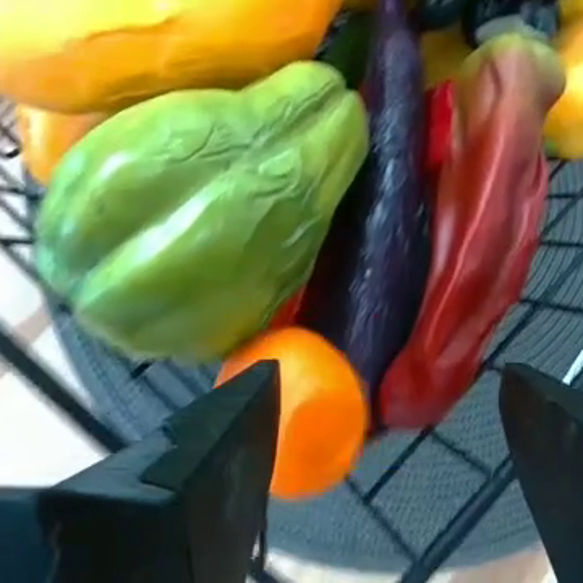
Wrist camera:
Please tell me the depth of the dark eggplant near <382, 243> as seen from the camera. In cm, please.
I'd say 16.5 centimeters.
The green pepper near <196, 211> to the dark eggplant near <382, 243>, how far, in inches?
Roughly 2.7 inches in a straight line.
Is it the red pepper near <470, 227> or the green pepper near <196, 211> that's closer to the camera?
Going with the green pepper.
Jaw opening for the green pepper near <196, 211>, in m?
Looks like 0.059 meters.
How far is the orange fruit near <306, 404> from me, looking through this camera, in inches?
Close to 5.1 inches.
